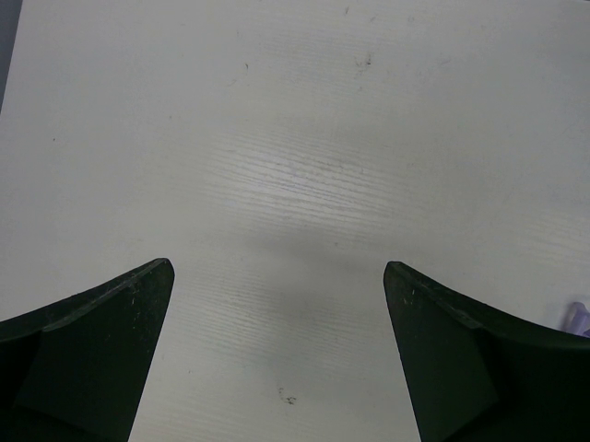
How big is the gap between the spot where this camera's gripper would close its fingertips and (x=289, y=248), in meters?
0.14

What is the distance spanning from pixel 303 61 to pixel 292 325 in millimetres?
209

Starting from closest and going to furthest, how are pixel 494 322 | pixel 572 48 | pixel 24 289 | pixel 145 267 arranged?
pixel 494 322 → pixel 145 267 → pixel 572 48 → pixel 24 289

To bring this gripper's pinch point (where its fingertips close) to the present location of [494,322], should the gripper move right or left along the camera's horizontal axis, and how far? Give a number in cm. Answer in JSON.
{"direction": "right", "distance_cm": 5.2}

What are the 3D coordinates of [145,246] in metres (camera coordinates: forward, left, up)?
(0.291, 0.118, -0.016)

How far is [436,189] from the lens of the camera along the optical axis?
0.28 metres

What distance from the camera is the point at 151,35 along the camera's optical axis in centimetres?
28.9

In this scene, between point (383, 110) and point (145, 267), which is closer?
point (145, 267)

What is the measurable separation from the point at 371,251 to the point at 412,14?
0.19m

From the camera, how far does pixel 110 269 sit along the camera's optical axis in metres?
0.29

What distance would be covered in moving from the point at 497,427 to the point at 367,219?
8.46 inches

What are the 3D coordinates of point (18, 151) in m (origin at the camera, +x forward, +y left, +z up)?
(0.296, 0.227, 0.063)

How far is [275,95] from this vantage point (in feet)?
0.93

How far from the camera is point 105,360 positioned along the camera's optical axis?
0.10m

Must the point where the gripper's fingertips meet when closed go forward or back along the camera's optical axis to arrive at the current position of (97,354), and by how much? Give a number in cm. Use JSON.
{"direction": "back", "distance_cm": 5.6}

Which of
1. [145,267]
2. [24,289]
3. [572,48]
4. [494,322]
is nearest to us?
[494,322]

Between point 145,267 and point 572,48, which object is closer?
point 145,267

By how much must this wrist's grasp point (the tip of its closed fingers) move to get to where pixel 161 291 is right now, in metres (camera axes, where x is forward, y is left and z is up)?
(-0.010, 0.045, -0.008)

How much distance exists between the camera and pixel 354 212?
0.925 feet

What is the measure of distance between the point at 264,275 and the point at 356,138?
0.426 feet

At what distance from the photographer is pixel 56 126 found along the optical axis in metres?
0.29

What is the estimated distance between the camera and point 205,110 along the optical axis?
28.7cm

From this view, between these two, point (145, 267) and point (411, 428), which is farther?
point (411, 428)

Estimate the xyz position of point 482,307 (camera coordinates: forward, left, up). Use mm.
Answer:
(94, -51, -21)

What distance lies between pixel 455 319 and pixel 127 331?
0.09 metres

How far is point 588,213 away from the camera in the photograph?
273 millimetres

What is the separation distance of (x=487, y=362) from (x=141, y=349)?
0.10 meters
